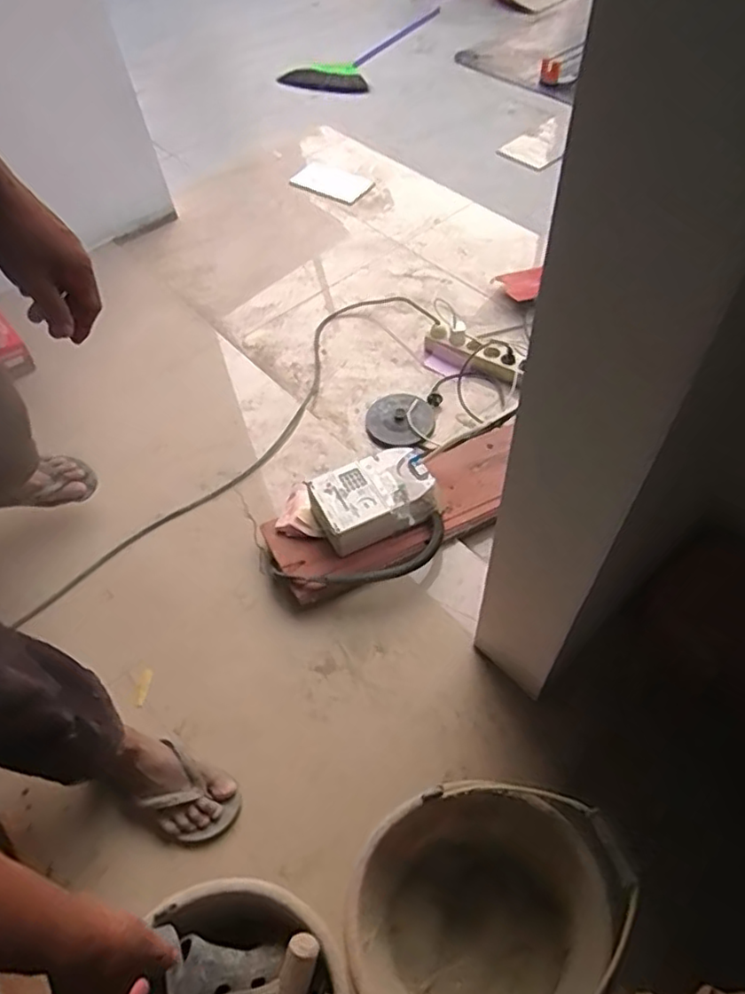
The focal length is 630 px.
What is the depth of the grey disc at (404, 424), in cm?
134.8
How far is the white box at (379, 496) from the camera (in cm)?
112.3
